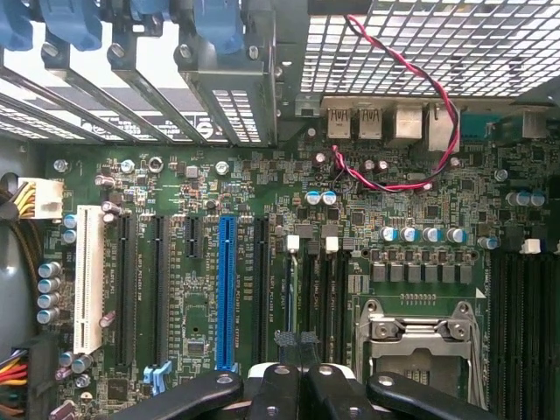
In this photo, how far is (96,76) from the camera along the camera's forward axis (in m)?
0.113

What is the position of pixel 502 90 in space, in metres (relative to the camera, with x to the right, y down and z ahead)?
(0.109, -0.060, 0.166)

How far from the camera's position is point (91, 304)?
0.200 m

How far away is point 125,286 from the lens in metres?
0.204

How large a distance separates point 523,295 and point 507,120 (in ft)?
0.347

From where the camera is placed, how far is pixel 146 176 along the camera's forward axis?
212 millimetres

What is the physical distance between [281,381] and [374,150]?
15.5 centimetres

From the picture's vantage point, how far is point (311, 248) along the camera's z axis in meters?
0.192

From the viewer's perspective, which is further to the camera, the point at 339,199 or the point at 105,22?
the point at 339,199

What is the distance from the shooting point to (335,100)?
0.181 meters

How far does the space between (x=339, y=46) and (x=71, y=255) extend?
0.622 ft

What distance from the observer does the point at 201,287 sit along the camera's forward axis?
0.692ft

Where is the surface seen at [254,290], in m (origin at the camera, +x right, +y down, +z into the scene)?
(-0.015, 0.046, 0.207)

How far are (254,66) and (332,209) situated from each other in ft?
0.400

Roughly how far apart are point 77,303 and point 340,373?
0.540 ft

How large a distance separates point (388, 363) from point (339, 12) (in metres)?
0.192

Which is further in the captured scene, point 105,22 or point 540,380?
point 540,380

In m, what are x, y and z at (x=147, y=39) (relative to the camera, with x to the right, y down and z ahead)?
(-0.040, -0.053, 0.103)

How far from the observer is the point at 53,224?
211mm

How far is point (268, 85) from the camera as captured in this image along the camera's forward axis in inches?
4.46
